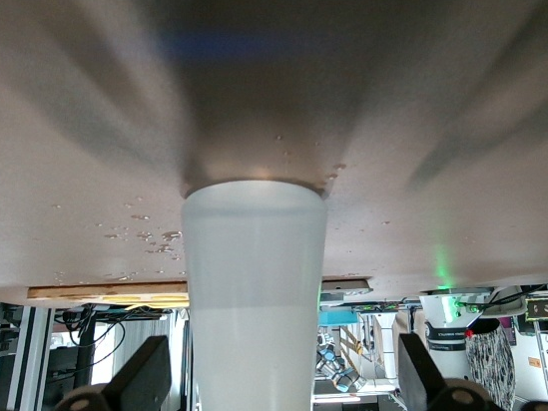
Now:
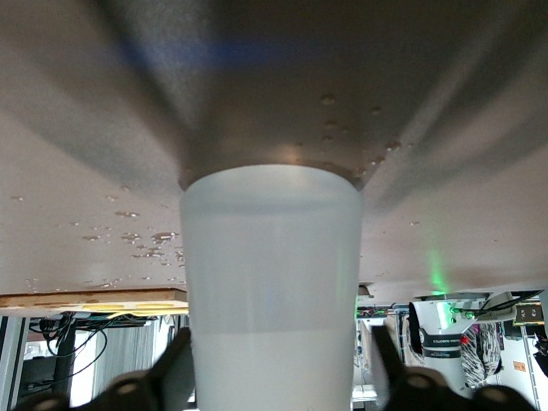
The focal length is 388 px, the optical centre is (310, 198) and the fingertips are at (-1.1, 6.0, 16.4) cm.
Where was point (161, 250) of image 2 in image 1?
[171, 246]
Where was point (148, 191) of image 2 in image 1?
[156, 198]
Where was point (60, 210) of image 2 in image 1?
[87, 215]
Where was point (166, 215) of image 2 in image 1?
[172, 218]
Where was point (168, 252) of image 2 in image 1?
[177, 248]
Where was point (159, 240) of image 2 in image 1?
[169, 238]
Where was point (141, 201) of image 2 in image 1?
[151, 206]
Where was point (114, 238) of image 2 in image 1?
[130, 236]
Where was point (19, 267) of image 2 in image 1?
[49, 262]
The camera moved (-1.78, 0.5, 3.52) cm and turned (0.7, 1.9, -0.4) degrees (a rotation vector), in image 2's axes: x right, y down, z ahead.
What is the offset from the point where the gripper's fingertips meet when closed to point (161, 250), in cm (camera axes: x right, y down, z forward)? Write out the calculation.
Same point in image 1: (171, 246)
Lens distortion: small
Without the rotation = (171, 246) rotated by (-0.7, -1.9, 0.4) degrees = (156, 250)
Shift in x = 156 − 161 = -5 px, too small to triangulate
Depth by eye ≈ 26.4 cm
Right of the camera = (x − centre x) × depth / focal length = (161 − 310) × 26.4 / 388 = -10.1 cm
Down from the camera = (y − centre y) × depth / focal length = (250 − 198) × 26.4 / 388 = 3.5 cm
From the fingertips = (right, down, depth) − fingertips = (-10.1, 3.5, 26.4) − (-1.1, 6.0, 16.4) = (-9.0, -2.5, 10.0) cm
Would closing now pinch that exact spot? no
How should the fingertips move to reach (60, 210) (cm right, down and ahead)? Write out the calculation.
Same point in image 1: (87, 215)
Lens distortion: small
Without the rotation = (87, 215) rotated by (-0.7, -1.9, 0.4) degrees = (69, 219)
Shift in x = 69 − 60 = 9 px, too small to triangulate
Depth by eye ≈ 16.6 cm
Right of the camera ≈ -10.9 cm
Down from the camera ≈ 0.6 cm
From the fingertips = (right, down, depth) − fingertips = (-10.9, 0.6, 16.6) − (-1.1, 6.0, 16.4) = (-9.8, -5.4, 0.2) cm
Would closing now pinch that exact spot? no
